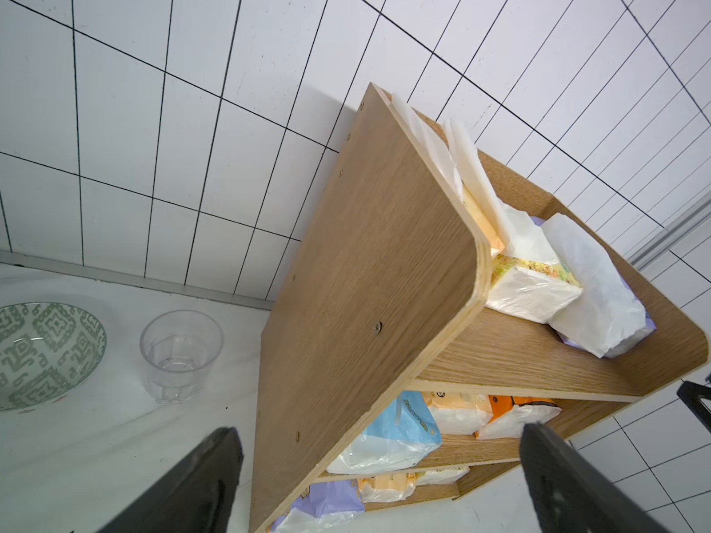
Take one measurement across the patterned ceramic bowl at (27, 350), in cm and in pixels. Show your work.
Physical size ~ 10.3 cm
Opposite edges: (18, 304), (19, 409)
Apparent size = sqrt((19 - 18)**2 + (409 - 304)**2) = 105 px
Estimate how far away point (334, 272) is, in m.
0.28
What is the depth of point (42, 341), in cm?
34.1
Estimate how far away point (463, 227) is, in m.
0.15
